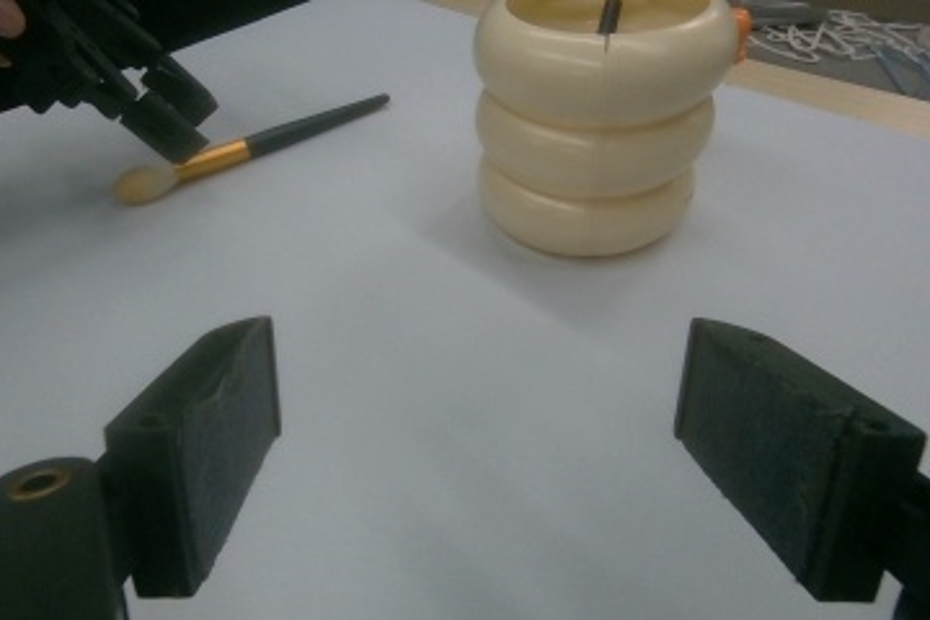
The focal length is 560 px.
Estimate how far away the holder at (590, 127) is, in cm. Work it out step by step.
True size ≈ 9.6 cm
Edge pixels: (476, 127), (711, 127)
Size in the image = 711 - 476 = 235 px
Distance = focal length × true size / size in the image = 560 × 9.6 / 235 = 22.9 cm
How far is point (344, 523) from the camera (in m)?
0.185
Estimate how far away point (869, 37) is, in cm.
190.2
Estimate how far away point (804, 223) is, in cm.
26.9
